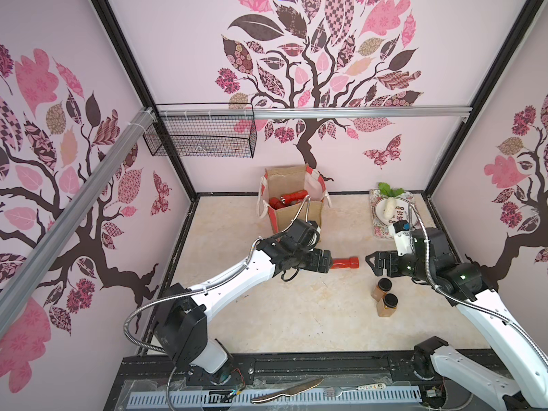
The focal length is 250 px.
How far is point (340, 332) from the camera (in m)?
0.833
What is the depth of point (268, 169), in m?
0.993
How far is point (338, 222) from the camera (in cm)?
113.4
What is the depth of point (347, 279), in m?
0.947
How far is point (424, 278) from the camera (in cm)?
57.5
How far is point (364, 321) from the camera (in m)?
0.851
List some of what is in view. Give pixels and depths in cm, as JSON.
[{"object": "white radish toy green leaves", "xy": [391, 194], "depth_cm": 119.1}]
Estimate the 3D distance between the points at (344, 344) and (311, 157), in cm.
77.1
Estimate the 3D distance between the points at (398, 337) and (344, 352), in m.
0.193
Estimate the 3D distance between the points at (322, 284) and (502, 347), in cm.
57.0
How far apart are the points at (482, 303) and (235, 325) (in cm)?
70.7
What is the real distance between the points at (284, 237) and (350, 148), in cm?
64.7
